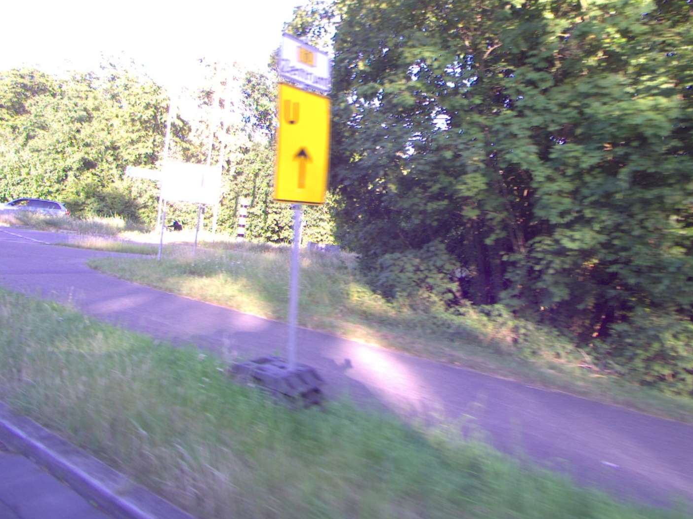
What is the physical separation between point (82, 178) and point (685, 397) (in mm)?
52326

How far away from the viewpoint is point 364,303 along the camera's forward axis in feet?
28.4

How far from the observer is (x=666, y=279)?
5945mm

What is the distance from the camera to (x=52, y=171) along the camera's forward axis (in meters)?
47.6

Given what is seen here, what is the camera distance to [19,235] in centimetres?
2197

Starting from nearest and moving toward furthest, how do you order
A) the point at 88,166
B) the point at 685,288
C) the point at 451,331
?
the point at 685,288
the point at 451,331
the point at 88,166

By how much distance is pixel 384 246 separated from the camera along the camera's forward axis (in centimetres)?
1295

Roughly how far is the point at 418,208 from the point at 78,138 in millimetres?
48347

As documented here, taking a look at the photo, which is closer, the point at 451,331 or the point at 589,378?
the point at 589,378

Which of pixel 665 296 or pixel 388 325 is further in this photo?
pixel 388 325

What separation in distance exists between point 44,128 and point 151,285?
5438 centimetres

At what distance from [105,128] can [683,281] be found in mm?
66084

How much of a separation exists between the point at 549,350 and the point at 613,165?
285 cm

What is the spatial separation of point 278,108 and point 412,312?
6.21 m

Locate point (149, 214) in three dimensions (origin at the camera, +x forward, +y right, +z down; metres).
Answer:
(50.16, -19.29, -4.25)

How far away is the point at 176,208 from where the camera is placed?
5074 cm

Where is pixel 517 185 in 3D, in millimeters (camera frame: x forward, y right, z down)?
(12532, 4540, -1890)

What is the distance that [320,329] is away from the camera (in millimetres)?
7670

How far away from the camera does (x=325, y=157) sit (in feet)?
13.7

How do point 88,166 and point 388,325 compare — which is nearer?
point 388,325

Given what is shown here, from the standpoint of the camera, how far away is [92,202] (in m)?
47.1

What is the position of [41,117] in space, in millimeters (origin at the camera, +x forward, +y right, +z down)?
(52823, -30981, -13982)

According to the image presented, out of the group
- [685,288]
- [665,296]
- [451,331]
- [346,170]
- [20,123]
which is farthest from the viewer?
[20,123]
